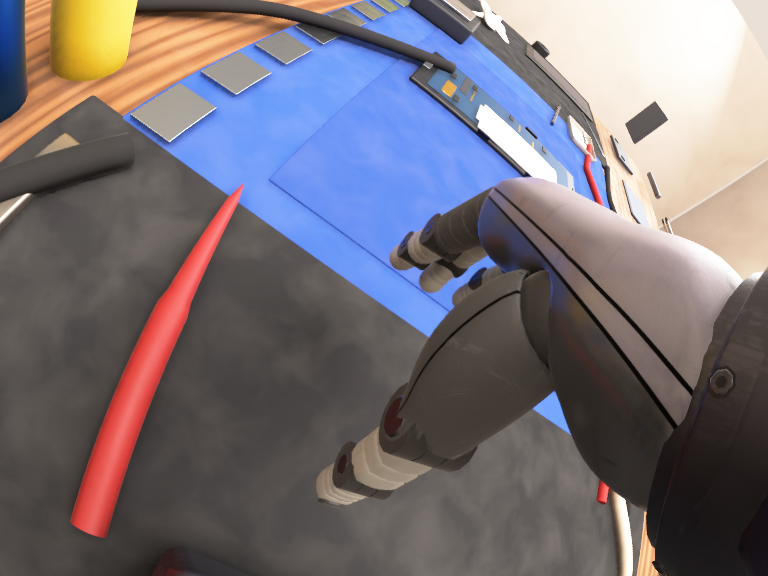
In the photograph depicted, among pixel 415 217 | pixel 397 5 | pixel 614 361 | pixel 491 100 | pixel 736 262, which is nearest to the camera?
pixel 614 361

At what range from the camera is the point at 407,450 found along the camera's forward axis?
92 millimetres

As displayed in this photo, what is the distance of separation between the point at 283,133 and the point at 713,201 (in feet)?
10.51

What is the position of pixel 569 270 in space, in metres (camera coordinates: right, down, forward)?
(0.034, -0.003, 0.066)

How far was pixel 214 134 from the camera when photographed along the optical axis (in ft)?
0.91

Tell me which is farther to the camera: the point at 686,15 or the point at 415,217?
the point at 686,15

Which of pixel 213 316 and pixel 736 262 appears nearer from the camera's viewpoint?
pixel 213 316

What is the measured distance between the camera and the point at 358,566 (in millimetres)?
199

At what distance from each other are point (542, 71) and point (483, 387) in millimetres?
1249

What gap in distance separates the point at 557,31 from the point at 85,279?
2.41m

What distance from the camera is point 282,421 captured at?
0.716 feet

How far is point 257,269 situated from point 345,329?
0.239 feet

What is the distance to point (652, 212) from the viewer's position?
110.8 centimetres

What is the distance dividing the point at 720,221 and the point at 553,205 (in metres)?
3.09

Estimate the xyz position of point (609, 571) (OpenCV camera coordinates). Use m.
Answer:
(0.252, 0.317, 0.306)

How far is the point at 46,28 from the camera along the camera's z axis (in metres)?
0.23

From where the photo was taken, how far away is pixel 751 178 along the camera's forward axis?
187.7cm

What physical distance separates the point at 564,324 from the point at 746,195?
10.470 feet

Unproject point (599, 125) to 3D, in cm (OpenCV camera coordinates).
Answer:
(79.0, -59.6, 120.4)

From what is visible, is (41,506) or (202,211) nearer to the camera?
(41,506)

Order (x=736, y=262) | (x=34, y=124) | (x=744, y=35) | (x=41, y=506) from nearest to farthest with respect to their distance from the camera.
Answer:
(x=41, y=506) → (x=34, y=124) → (x=744, y=35) → (x=736, y=262)

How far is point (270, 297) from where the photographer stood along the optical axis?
9.79 inches

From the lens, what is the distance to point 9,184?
0.502 ft
